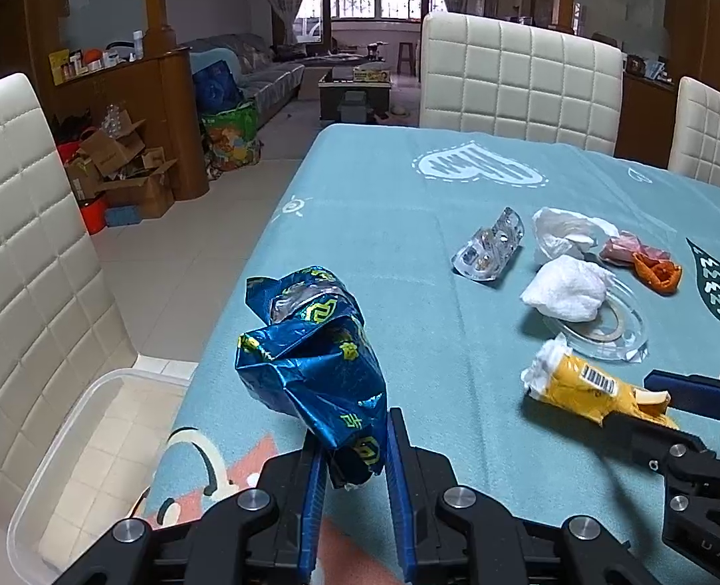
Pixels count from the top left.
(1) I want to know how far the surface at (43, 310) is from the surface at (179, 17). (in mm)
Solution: Somewhere around 3931 millimetres.
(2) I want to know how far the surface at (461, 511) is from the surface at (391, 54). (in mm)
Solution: Somewhere around 6071 millimetres.
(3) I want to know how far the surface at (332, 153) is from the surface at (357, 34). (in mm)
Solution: Somewhere around 5630 millimetres.
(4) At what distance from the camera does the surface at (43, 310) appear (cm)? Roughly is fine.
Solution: Roughly 41 centimetres from the viewpoint.
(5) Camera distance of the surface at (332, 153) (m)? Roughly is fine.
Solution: It's about 0.49 metres away.
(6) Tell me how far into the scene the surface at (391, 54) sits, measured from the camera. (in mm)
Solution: Its depth is about 5074 millimetres.
